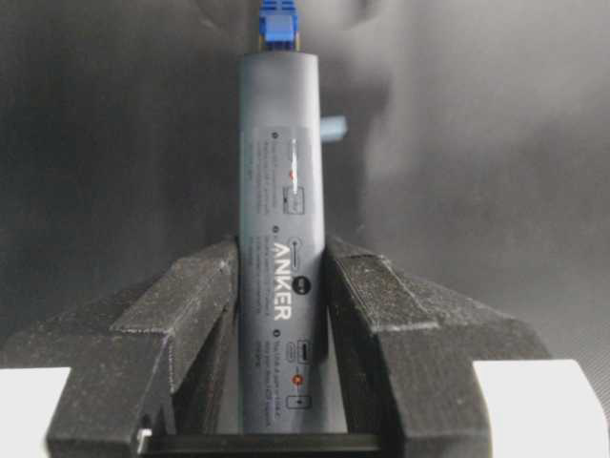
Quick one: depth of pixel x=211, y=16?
17 centimetres, roughly.
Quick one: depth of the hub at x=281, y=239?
14 centimetres, roughly.
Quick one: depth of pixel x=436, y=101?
17 centimetres, roughly.
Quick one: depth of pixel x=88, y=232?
17 centimetres, roughly.
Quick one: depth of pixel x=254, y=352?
14 centimetres, roughly.
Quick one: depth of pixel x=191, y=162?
17 centimetres, roughly.
